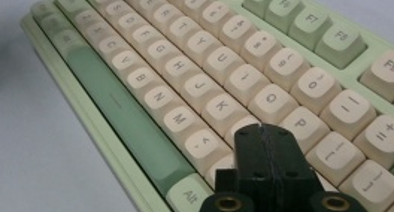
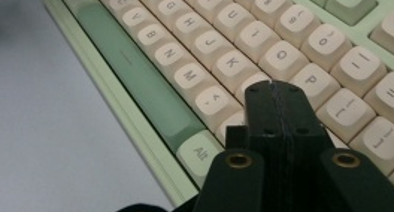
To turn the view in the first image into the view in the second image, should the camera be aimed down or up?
down
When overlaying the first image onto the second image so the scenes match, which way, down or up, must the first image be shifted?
up
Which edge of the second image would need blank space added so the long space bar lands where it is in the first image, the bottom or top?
top
